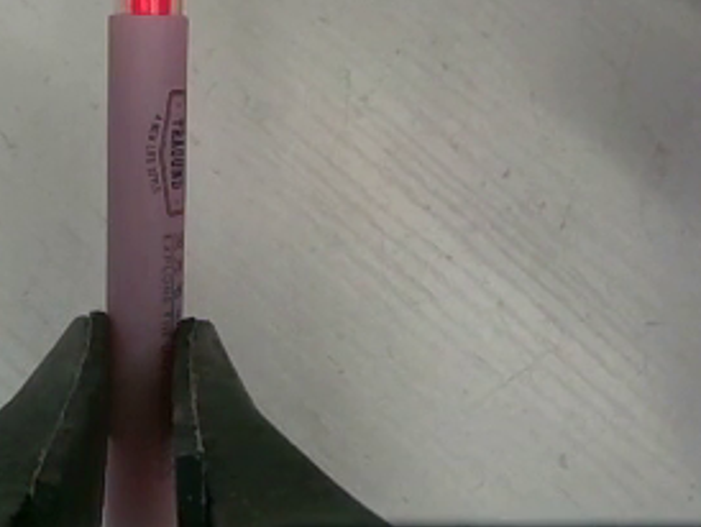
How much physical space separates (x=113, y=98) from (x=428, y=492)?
0.105 m

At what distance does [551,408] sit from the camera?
0.658 feet

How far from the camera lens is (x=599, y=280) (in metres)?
0.201

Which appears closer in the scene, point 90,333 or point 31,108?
point 90,333

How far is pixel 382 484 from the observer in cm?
19.8

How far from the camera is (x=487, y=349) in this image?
0.655ft

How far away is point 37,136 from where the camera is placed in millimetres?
193

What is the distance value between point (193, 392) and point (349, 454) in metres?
0.091

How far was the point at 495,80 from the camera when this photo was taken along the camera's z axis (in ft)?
0.657

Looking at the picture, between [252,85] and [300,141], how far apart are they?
0.048 feet

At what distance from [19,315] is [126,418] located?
6.5 centimetres

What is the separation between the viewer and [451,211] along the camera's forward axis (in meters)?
0.199

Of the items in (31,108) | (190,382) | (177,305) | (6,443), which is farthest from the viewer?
(31,108)

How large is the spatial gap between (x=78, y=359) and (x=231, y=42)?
95 millimetres

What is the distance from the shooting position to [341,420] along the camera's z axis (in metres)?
0.198

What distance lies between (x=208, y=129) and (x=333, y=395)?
57 mm

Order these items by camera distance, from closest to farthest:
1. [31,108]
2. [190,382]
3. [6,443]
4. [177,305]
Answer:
[6,443]
[190,382]
[177,305]
[31,108]

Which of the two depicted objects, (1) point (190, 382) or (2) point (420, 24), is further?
(2) point (420, 24)

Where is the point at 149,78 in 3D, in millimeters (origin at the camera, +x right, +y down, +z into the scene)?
(-26, -24, 129)

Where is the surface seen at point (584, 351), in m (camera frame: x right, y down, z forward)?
(0.044, 0.017, 0.201)

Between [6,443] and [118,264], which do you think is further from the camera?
[118,264]

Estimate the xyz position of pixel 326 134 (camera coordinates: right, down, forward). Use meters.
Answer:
(-0.005, -0.025, 0.198)

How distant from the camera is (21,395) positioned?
0.350 feet
